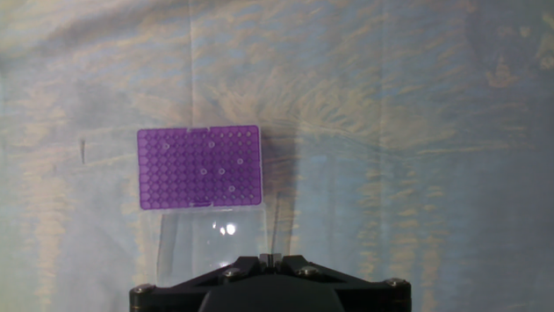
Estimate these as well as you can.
1. Estimate the camera's range to the point at [458, 88].
0.430 m
2. depth of the point at [336, 13]
0.430 m
3. The point at [336, 13] to the point at [270, 177], how far?
0.191 m
4. How far back from the lens is the point at [270, 177]?
0.434 m
5. what is distance between the point at [528, 69] and the point at [339, 206]
0.252 m
6. Is distance camera to the point at [6, 68] smaller than 0.2 m? Write 1 for yes and 0 for no.
0
7. Please report the distance between the lens and the point at [339, 206].
0.434 m
